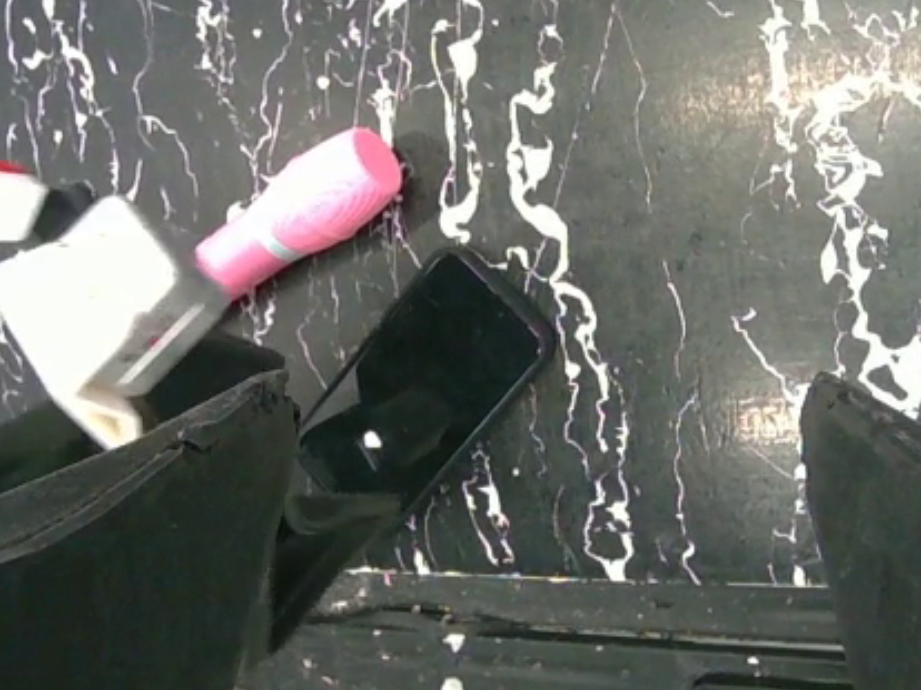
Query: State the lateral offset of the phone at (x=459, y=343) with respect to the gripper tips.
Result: Left: 1.7 in.
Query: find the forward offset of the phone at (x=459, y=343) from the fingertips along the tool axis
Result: Approx. 6.5 in.
